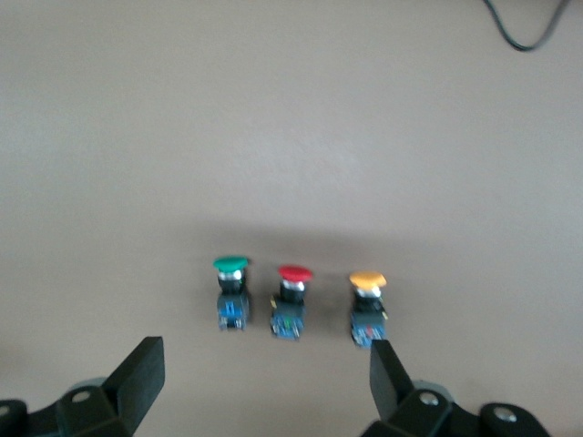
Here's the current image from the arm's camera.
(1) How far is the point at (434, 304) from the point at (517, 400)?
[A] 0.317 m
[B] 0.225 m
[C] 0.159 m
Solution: [C]
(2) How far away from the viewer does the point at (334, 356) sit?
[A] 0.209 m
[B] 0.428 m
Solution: [B]
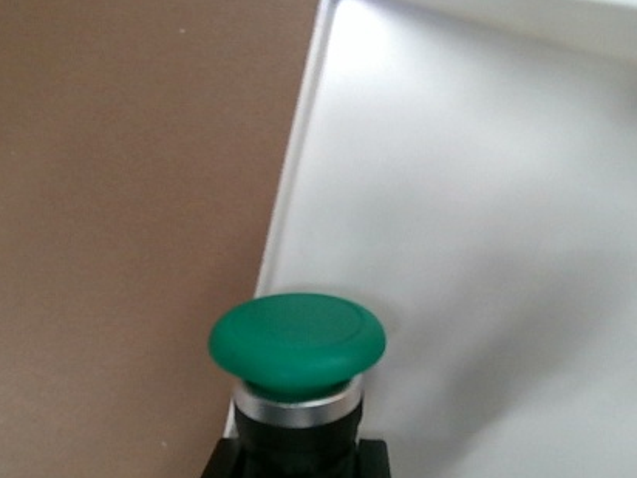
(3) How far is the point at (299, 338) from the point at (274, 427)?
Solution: 0.021 m.
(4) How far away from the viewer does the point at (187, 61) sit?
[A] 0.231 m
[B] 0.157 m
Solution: [A]
